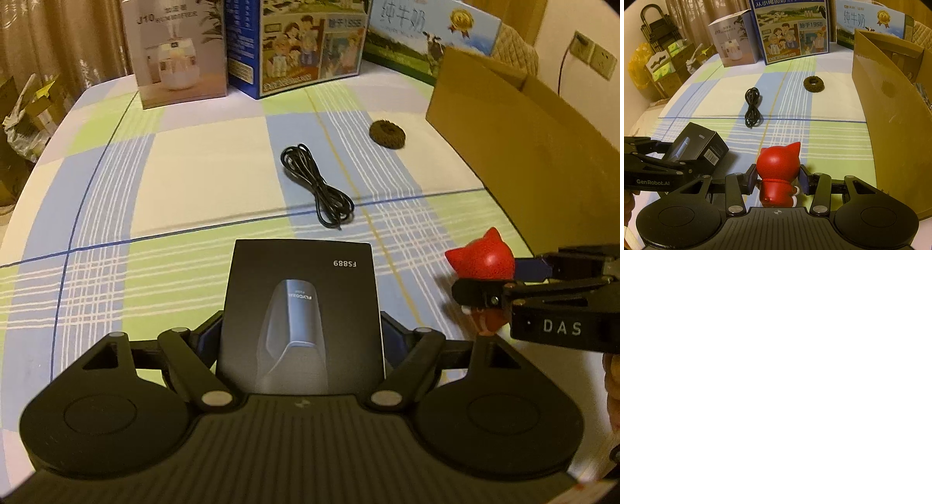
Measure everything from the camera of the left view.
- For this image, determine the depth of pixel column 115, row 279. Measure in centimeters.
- around 19.9 centimeters
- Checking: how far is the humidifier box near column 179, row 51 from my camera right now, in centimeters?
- around 29.4 centimeters
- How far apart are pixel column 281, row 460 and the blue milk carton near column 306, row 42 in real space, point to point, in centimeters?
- around 44.6 centimeters
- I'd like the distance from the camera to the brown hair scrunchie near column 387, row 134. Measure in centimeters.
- around 32.4 centimeters
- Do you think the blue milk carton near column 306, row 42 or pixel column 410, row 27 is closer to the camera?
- the blue milk carton near column 306, row 42
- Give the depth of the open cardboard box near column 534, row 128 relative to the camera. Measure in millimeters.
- around 201 millimeters
